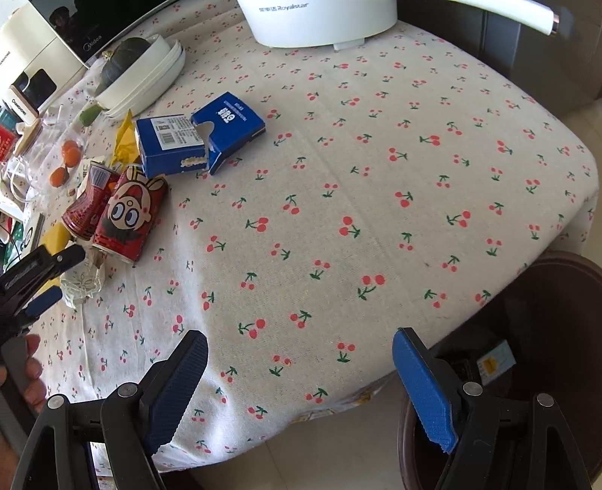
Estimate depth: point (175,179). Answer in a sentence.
It's about 24.3cm away.
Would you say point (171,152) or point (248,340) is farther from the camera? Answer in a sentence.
Point (171,152) is more distant.
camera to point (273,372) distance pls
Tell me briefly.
Somewhere near 15.1cm.
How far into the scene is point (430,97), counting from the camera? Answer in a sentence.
It's about 20.8cm away.
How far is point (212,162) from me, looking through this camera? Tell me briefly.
About 22.0cm from the camera.
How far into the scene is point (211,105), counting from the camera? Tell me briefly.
Somewhere near 24.1cm.
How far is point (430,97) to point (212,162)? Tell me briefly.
Roughly 21.7cm in a straight line.
